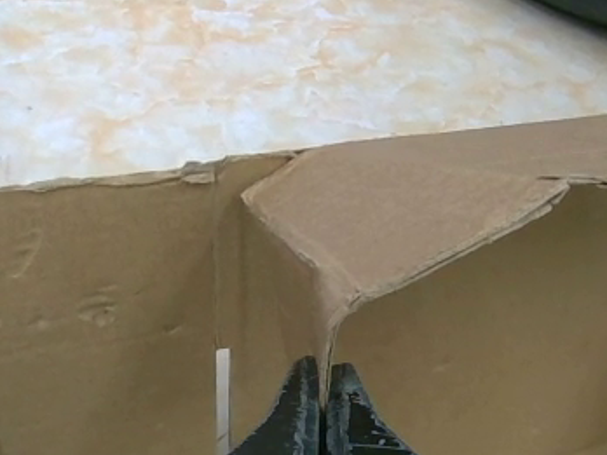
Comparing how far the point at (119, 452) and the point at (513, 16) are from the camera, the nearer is the point at (119, 452).
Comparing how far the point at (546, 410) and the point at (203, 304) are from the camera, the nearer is the point at (203, 304).
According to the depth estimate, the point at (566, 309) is 0.26 m from the camera.
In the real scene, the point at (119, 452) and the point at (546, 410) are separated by 0.18 m, point to point.
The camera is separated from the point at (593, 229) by 0.24 m.
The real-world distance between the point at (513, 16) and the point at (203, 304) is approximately 0.48 m.
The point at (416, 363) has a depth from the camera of 0.24 m.
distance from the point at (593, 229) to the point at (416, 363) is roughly 0.08 m
